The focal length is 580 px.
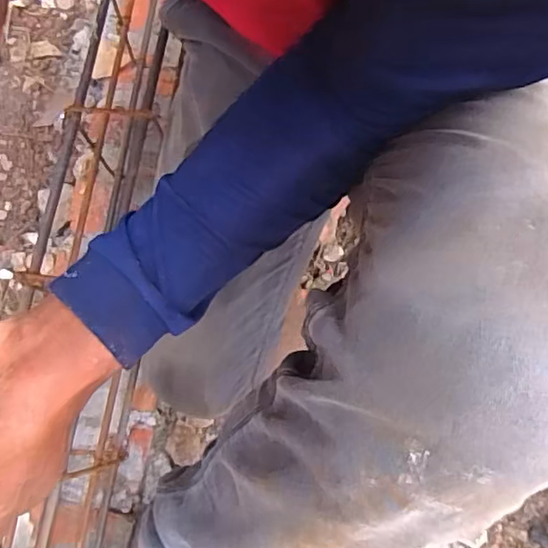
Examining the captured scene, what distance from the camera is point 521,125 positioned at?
26.0 cm

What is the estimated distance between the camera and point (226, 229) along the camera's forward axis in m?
0.330

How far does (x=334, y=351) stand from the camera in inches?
9.10

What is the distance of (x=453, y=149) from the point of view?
258mm

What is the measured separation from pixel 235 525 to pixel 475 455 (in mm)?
200

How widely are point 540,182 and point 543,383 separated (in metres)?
0.081

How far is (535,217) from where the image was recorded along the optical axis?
0.206 meters

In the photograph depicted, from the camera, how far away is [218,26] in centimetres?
51.6

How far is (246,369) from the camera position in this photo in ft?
2.020

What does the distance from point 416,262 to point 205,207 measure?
6.07 inches

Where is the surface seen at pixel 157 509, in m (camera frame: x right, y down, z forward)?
(-0.098, 0.196, 0.487)

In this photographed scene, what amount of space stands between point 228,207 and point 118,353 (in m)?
0.102

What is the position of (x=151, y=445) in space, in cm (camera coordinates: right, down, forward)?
(-14.8, 20.4, 69.3)

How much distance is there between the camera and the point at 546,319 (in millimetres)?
187

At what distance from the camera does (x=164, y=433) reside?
712 millimetres

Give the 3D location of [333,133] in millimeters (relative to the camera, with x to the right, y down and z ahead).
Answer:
(33, -81, 332)

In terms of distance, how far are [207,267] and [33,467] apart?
0.137 metres
